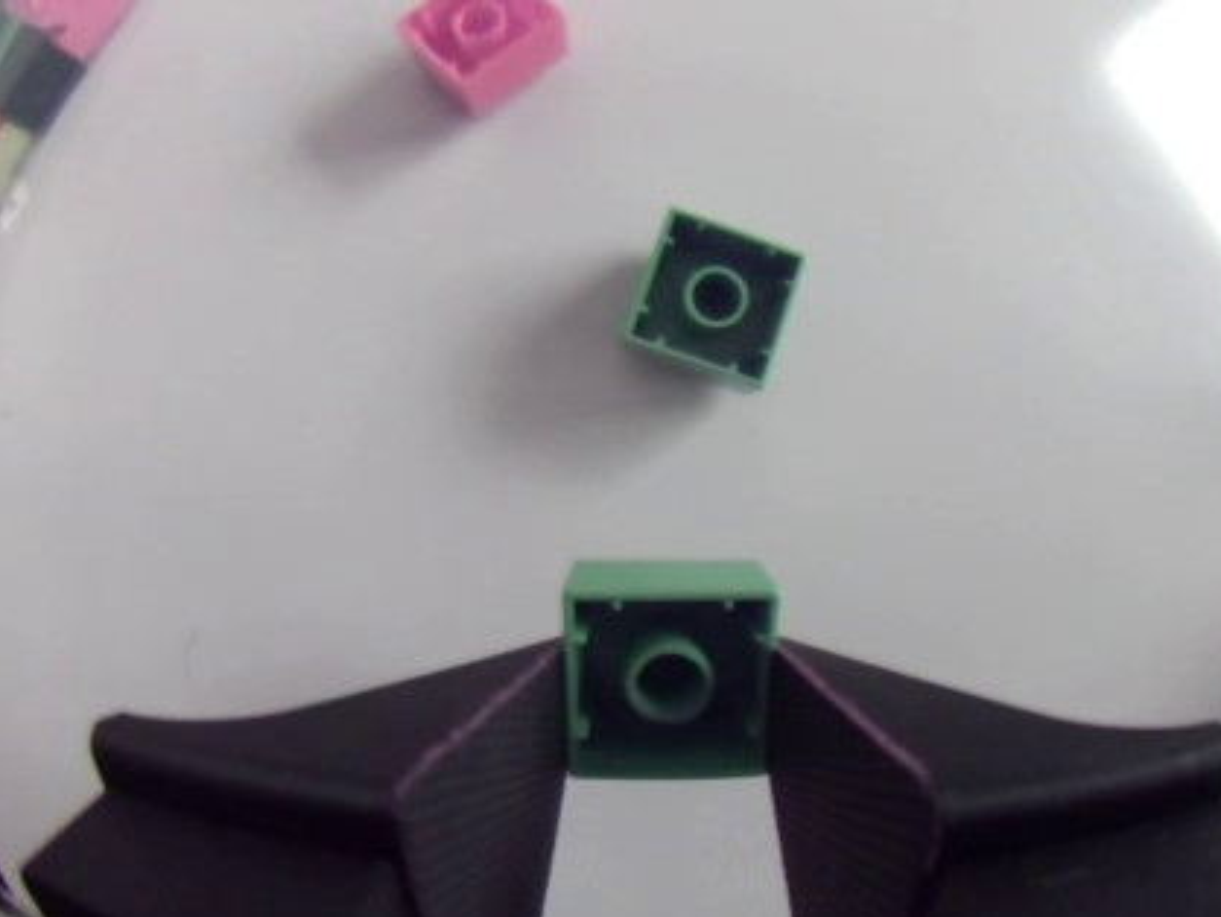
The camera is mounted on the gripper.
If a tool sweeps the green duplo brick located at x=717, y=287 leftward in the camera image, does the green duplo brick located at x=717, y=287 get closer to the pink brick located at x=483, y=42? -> yes
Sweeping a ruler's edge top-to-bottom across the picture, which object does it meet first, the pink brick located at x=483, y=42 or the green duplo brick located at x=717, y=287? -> the pink brick
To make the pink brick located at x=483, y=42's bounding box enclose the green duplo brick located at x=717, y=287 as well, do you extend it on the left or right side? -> right
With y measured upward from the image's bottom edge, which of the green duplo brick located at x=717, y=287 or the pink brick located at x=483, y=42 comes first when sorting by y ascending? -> the green duplo brick
